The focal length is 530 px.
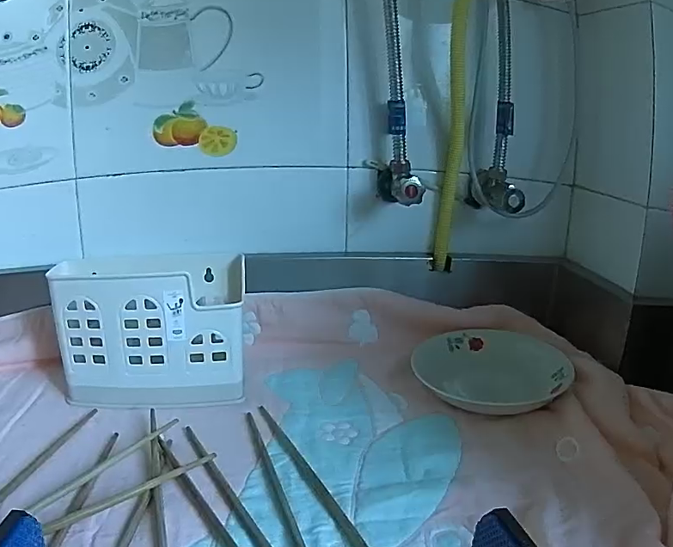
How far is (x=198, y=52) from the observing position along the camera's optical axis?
571mm

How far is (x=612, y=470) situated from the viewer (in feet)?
1.29

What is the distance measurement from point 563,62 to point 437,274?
0.36 metres

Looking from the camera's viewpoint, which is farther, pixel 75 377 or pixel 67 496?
pixel 75 377

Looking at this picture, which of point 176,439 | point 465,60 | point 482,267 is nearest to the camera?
point 176,439

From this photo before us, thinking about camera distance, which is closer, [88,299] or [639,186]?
[88,299]

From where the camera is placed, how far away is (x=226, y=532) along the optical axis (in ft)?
1.08

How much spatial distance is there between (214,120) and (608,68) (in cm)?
50.3

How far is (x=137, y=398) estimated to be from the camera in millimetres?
495

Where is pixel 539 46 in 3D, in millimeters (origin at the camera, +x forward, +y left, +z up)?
(637, -280, 313)

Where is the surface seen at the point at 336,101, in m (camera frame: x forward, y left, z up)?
(0.617, -0.005, 0.208)

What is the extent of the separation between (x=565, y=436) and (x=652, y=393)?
0.364 feet

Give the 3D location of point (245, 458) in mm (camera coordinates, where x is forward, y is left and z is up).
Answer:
(426, 76, -157)

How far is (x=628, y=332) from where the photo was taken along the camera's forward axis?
0.55 meters

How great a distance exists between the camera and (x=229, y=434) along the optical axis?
46.1 centimetres

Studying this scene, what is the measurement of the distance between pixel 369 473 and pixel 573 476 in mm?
183

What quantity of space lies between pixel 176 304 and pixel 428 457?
10.58 inches

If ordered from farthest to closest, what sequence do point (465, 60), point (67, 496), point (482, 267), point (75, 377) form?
1. point (482, 267)
2. point (465, 60)
3. point (75, 377)
4. point (67, 496)

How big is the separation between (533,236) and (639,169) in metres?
0.19

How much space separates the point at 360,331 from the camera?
65.6 cm

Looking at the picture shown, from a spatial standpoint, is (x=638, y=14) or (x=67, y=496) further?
(x=638, y=14)

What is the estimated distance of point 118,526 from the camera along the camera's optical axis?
1.078ft

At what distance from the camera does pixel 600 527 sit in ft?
1.11
